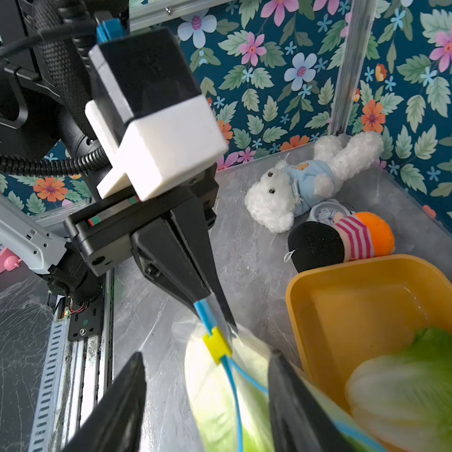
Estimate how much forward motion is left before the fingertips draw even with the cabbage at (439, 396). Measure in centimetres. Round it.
Approximately 12 centimetres.
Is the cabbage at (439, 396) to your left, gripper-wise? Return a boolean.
false
